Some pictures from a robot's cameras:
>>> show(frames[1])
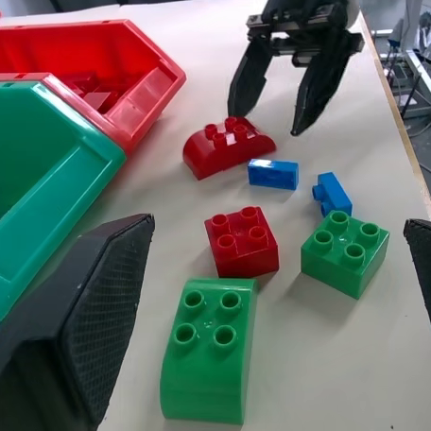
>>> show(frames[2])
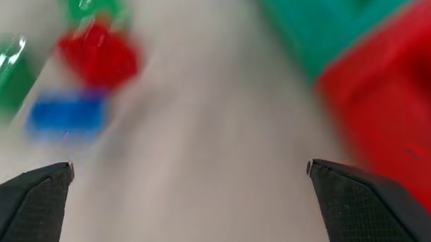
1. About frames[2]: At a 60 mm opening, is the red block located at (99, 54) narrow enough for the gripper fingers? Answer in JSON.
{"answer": true}
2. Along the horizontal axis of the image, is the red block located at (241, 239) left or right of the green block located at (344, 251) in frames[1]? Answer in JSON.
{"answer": "left"}
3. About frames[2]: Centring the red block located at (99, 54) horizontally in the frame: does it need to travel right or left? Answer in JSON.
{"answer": "right"}
